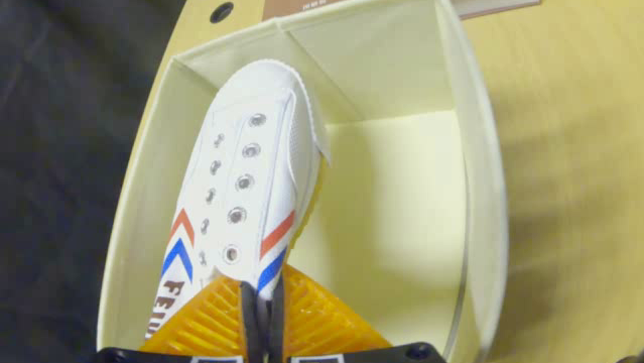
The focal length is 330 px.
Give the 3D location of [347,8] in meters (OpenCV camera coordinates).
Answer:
(0.017, -0.101, 0.149)

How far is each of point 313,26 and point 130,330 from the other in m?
0.242

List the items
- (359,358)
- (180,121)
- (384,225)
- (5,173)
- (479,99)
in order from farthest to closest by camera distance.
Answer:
(5,173), (384,225), (180,121), (479,99), (359,358)

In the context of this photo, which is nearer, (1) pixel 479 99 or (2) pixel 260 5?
(1) pixel 479 99

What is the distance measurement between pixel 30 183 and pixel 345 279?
60.5 cm

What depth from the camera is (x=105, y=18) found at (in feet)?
1.767

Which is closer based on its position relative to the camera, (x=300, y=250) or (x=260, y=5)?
(x=300, y=250)

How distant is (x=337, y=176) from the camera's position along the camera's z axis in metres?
0.308

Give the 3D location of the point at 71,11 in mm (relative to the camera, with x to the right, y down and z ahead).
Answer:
(-535, -414, 470)

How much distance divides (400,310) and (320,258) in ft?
0.302

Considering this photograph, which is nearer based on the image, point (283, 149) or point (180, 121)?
point (283, 149)

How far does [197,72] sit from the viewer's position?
22.7cm

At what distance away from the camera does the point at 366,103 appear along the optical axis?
0.272 meters

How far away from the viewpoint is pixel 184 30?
0.578 meters

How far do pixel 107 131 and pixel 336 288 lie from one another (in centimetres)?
60.1

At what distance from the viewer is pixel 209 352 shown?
0.081m

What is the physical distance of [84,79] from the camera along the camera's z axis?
53.0 centimetres

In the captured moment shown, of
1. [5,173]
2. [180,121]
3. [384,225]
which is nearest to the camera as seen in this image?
[180,121]

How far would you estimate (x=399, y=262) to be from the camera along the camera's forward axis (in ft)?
0.866

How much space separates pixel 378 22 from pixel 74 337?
836 millimetres

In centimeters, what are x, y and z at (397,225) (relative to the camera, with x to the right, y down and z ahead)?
(6.4, 4.3, 27.2)

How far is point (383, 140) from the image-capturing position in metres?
0.293

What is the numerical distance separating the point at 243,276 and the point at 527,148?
25.4 centimetres
